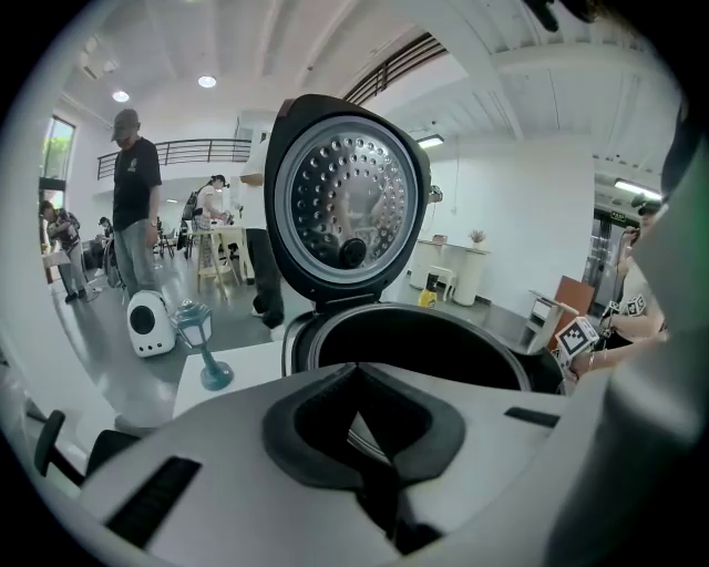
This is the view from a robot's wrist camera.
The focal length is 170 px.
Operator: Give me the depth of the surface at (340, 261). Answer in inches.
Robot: About 9.6 inches from the camera.
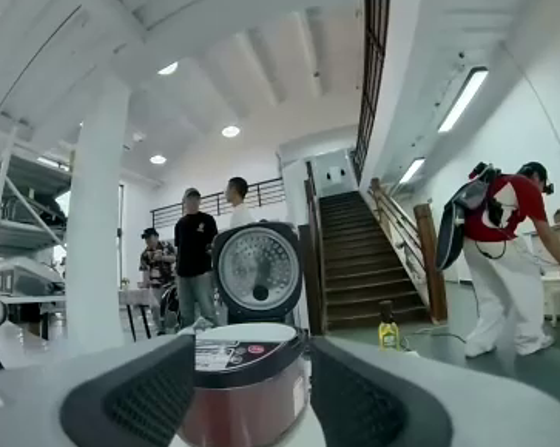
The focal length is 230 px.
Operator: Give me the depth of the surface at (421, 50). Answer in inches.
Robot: About 61.3 inches from the camera.
